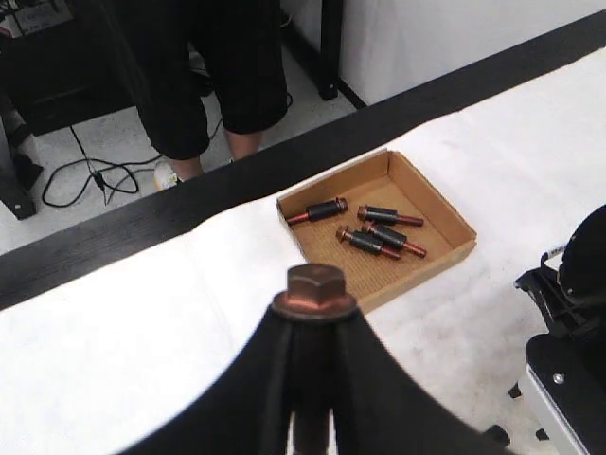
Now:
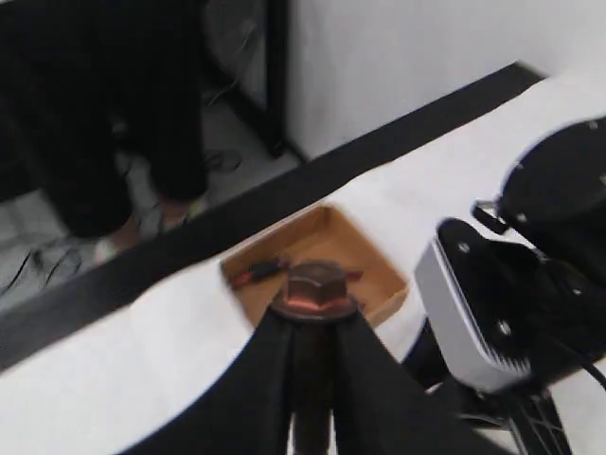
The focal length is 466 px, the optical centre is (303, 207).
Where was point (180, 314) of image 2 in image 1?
[237, 246]
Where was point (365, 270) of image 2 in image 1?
[425, 220]
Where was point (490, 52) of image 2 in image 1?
out of view
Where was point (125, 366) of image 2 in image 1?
[183, 289]
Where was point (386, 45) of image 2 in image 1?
out of view
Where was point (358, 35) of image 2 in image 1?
out of view
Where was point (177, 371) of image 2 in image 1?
[232, 300]
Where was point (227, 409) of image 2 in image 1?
on the gripper
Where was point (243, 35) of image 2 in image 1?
out of view
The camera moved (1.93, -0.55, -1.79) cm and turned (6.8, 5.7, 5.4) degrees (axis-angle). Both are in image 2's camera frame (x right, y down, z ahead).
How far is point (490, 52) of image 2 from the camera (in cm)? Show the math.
Same point in image 1: out of view, so can't triangulate
Depth ~ 83.0 cm
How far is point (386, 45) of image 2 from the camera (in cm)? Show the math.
Same point in image 1: out of view, so can't triangulate
Depth ~ 101.1 cm
